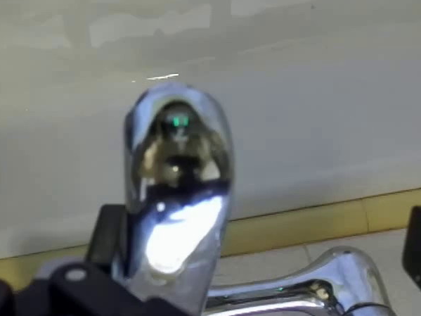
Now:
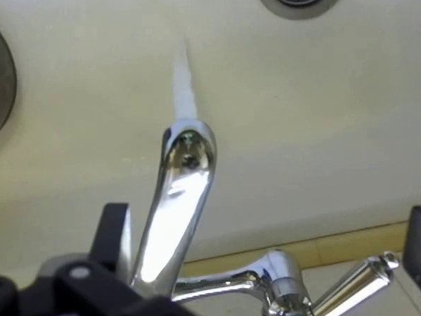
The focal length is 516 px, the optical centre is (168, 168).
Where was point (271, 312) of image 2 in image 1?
out of view
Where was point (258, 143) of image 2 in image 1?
[285, 67]
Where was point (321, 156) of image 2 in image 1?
[366, 86]
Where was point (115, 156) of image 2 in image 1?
[104, 80]
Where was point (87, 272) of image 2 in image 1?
on the gripper
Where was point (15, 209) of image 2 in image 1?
out of view
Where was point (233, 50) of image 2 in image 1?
out of view
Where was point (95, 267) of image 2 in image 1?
on the gripper
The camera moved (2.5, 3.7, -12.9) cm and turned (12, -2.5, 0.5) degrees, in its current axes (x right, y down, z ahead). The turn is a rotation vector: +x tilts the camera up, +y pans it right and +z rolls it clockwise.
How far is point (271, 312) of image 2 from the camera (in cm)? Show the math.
In image 1: out of view, so can't triangulate
Depth by eye ≈ 32.9 cm
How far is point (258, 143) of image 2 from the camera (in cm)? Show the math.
In image 1: (285, 67)
Lens distortion: small
Corrected for the turn = (285, 67) rotated by (-12, 2.5, -0.5) degrees = (306, 175)
Disparity in x = 306 - 258 = 48 px
Pixels from centre = 306 - 168 = 138 px
Depth = (focal length · move right - pixels from centre · move ahead) / disparity = (516 · 2.5 - 138 · (-12.9)) / 48 = (1290 - (-1780.2)) / 48 = 3070.2 / 48 = 64.0 cm
